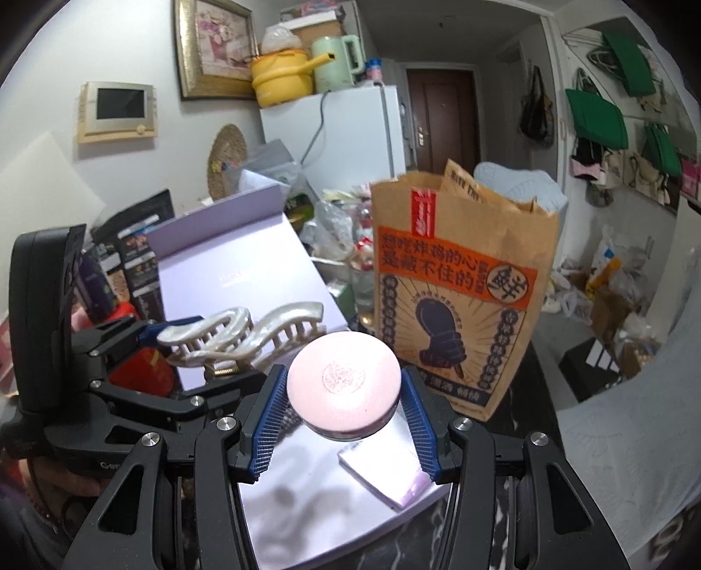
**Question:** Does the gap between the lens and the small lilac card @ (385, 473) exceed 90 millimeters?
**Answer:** Yes.

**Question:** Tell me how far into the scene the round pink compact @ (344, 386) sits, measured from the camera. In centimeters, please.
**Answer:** Approximately 10.6 centimeters.

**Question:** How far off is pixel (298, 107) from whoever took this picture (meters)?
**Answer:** Approximately 0.775 meters.

